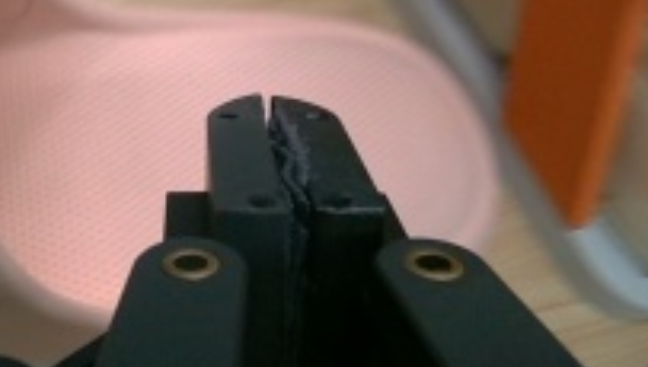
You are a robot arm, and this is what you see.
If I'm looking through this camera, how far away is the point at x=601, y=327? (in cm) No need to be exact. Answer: 22 cm
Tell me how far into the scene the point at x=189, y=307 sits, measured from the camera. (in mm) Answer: 67 mm
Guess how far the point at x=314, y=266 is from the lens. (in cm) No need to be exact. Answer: 9 cm
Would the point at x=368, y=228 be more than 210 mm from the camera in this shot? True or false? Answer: false
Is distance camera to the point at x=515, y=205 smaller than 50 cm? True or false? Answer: true
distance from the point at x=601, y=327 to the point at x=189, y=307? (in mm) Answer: 176 mm
